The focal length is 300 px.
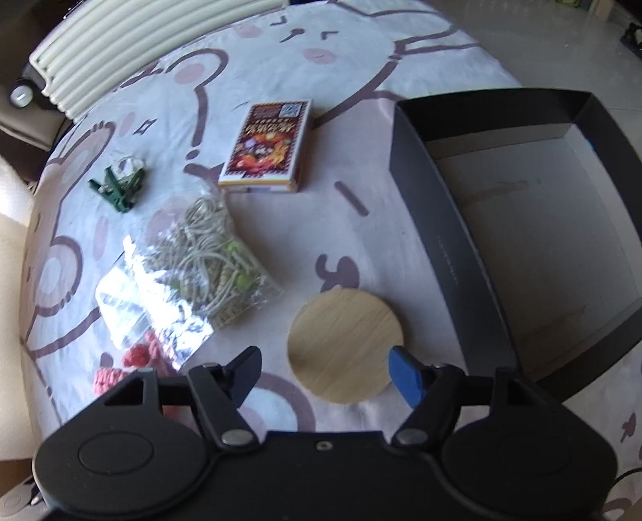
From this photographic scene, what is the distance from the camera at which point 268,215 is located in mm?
219

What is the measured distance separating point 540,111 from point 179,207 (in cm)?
31.5

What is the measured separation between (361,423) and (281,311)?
91mm

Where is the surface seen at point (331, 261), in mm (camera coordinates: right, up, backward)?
(3, 13, -204)

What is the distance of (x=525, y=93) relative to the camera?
15.0cm

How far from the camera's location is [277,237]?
0.214 m

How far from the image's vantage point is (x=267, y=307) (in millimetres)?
198

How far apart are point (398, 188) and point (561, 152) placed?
17.9 cm

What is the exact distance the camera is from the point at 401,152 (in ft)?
0.566

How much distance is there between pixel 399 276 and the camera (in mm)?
197

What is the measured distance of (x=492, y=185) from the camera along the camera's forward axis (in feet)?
0.655

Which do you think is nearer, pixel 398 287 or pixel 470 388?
pixel 470 388

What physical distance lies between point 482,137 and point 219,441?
0.255 meters

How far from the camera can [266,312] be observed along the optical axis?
0.649 ft

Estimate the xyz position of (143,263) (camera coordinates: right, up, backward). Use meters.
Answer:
(-0.142, 0.013, -0.200)

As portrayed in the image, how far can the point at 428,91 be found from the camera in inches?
9.18

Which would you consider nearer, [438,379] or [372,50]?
[438,379]

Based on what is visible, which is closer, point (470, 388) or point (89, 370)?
point (470, 388)

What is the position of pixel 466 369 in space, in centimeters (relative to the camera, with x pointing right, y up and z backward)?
(9.3, -6.0, -17.7)

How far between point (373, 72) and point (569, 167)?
0.215 meters

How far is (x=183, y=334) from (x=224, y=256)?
0.202 feet
